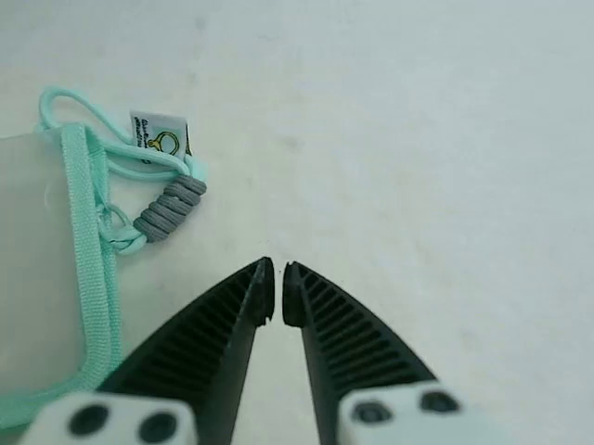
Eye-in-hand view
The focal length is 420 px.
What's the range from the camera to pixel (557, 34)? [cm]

28.6

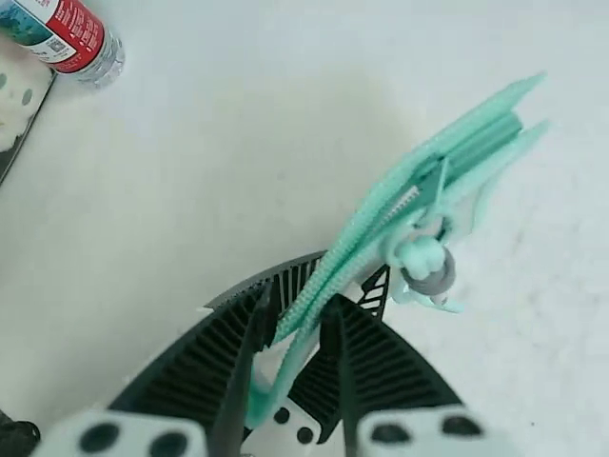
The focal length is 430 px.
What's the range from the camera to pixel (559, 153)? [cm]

31.4

